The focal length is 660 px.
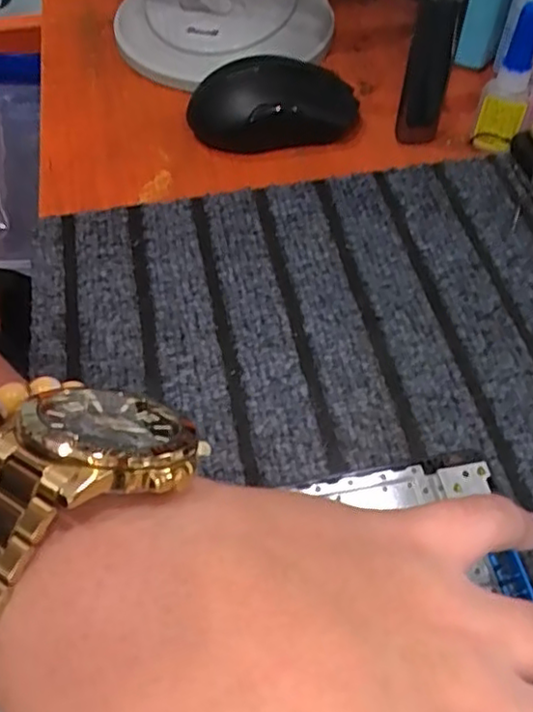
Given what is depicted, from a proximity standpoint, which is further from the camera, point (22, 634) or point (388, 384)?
point (388, 384)

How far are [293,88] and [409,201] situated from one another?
0.102 metres

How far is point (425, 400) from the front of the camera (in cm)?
29.5

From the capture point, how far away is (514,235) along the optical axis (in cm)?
35.4

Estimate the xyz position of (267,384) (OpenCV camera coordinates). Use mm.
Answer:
(1, 13, 300)

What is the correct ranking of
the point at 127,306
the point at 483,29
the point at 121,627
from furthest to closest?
1. the point at 483,29
2. the point at 127,306
3. the point at 121,627

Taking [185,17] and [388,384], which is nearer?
[388,384]

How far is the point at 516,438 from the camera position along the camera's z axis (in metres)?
0.284

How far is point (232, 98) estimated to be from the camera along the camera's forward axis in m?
0.388

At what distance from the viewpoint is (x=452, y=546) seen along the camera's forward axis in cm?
17.9

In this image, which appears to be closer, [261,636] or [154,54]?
[261,636]

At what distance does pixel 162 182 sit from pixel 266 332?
0.434ft

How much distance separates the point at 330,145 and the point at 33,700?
1.157 ft

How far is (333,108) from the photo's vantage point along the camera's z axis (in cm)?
40.6

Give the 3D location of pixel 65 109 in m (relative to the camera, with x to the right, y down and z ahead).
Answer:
(-0.141, -0.172, 0.455)

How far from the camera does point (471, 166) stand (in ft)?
1.273

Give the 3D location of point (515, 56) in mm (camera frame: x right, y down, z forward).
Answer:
(138, -167, 357)

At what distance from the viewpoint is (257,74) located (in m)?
0.391

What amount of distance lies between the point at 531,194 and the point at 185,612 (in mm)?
321

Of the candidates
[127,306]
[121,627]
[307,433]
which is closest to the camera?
[121,627]

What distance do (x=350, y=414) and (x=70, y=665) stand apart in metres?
0.184

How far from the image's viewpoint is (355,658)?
0.137 metres

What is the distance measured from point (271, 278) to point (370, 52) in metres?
0.248
